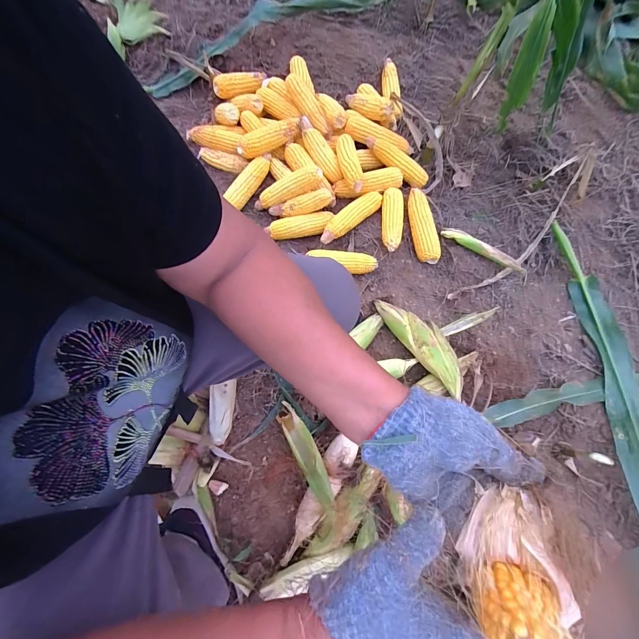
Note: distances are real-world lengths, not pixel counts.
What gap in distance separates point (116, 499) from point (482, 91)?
137.3 centimetres

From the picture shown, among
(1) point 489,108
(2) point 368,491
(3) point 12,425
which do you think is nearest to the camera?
(3) point 12,425

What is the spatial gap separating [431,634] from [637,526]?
0.790 metres

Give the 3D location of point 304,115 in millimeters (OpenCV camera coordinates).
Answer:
(-43, -584, 893)

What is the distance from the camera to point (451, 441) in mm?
234

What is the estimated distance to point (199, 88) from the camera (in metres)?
1.074

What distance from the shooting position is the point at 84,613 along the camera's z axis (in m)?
0.260

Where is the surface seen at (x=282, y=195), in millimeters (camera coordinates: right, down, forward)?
(-100, -335, 842)

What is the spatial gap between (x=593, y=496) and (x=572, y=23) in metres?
1.010

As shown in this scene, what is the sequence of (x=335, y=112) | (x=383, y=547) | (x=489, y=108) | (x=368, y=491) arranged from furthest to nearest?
(x=489, y=108)
(x=335, y=112)
(x=368, y=491)
(x=383, y=547)

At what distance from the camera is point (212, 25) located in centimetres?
108.7

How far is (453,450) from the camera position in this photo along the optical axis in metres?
0.233

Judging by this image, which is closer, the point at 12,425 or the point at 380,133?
the point at 12,425

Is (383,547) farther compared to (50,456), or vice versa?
(383,547)

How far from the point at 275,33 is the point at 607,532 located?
163.3cm

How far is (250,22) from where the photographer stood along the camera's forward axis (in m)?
0.993

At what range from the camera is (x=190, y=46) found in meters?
1.065

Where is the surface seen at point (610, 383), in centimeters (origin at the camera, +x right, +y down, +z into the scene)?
(68.0, 15.0, 73.1)

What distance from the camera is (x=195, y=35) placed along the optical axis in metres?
1.082

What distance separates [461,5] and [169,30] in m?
1.066

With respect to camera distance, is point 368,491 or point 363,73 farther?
point 363,73

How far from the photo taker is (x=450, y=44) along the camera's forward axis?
117.0cm

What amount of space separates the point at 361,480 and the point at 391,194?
70.5 centimetres
